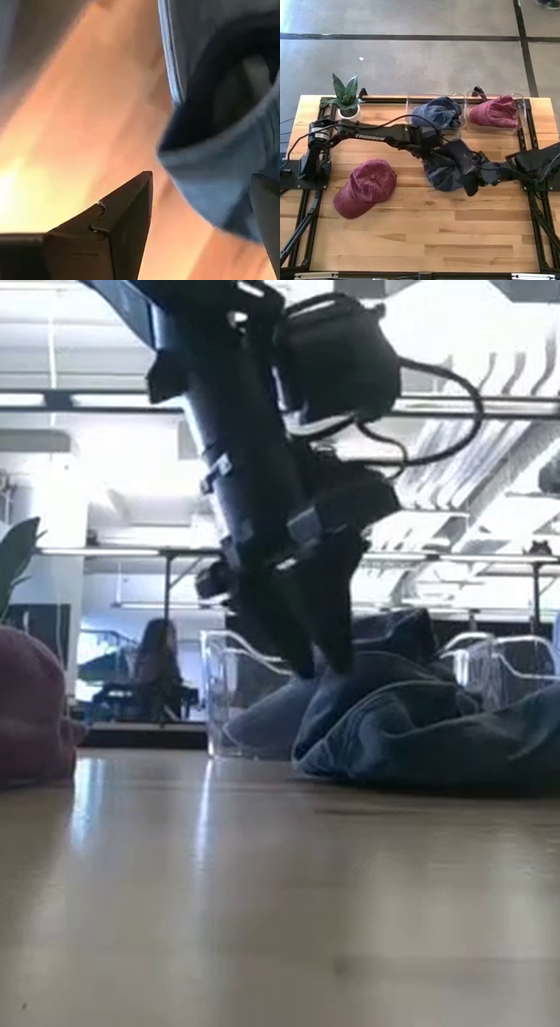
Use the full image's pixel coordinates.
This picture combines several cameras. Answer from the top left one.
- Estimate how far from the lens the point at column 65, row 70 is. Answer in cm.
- 18.9 cm
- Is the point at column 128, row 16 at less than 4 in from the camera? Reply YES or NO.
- NO
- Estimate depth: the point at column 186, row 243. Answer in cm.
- 16.9 cm
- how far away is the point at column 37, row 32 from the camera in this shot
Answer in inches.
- 7.4 in
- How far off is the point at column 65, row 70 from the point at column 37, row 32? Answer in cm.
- 3.1 cm
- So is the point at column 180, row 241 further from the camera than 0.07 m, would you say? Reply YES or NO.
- YES
